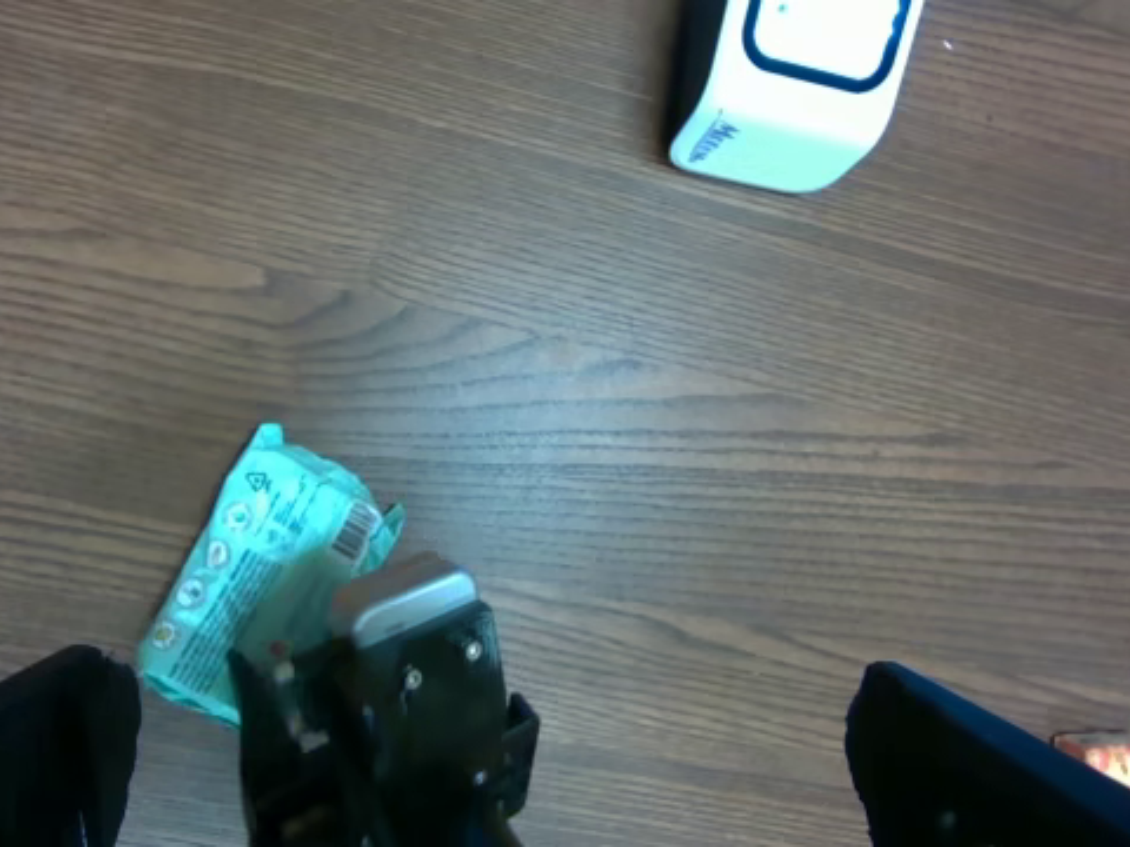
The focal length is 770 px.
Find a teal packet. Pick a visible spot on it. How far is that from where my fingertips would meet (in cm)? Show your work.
Where the fingertips would meet: pixel (477, 696), depth ≈ 9.5 cm
Teal packet: pixel (297, 532), depth ≈ 33.3 cm
Ahead = object depth - fingertip depth = 33.3 - 9.5 = 23.8 cm
Right of the fingertips ≈ -8.1 cm
Down from the fingertips ≈ 1.3 cm
Total distance = √(ahead² + right² + down²) = √(23.8² + (-8.1)² + 1.3²) = 25.2 cm
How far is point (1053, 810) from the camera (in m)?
0.063
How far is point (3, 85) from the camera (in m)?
0.340
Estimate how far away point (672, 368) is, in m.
0.386
